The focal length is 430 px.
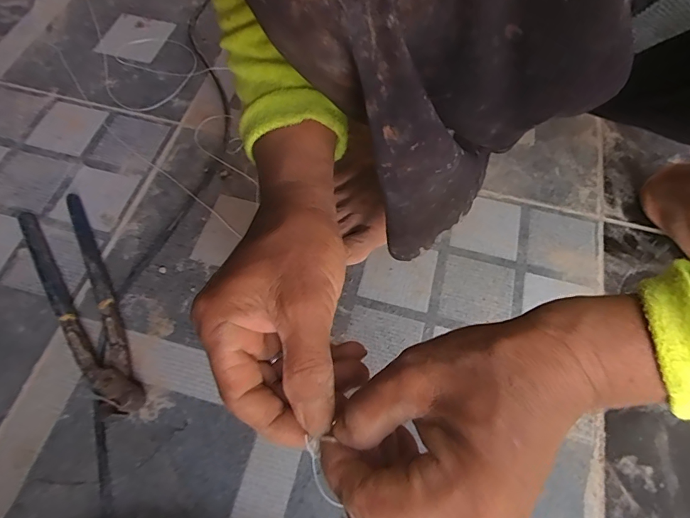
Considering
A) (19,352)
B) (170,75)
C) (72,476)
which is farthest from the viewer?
(170,75)

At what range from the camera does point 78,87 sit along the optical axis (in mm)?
540

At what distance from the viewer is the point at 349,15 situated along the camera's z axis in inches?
4.64

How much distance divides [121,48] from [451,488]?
639mm

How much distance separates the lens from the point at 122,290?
42.3 centimetres

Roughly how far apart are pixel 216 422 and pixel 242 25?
0.307 m

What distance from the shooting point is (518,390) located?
6.60 inches

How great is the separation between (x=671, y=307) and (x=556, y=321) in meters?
0.042

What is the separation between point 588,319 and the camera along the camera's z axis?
7.10 inches

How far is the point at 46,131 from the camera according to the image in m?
0.505

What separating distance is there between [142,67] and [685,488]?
0.729 m

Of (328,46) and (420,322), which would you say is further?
(420,322)

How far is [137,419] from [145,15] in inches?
21.00

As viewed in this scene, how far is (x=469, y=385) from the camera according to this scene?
0.556ft

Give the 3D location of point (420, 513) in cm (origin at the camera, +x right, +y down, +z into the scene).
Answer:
(2.7, 9.1, 15.3)

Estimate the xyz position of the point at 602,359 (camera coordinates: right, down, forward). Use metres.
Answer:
(0.105, 0.041, 0.173)

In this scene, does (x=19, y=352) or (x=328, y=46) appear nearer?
(x=328, y=46)

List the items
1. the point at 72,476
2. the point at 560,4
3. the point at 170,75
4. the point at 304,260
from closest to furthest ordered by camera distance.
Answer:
the point at 560,4
the point at 304,260
the point at 72,476
the point at 170,75

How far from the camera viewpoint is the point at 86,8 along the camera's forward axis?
0.599 meters

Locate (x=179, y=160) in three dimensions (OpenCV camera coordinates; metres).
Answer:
(-0.191, -0.113, 0.496)

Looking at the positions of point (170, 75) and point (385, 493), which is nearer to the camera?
point (385, 493)

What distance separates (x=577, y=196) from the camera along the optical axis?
1.580ft

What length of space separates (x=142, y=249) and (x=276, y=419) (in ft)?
1.012
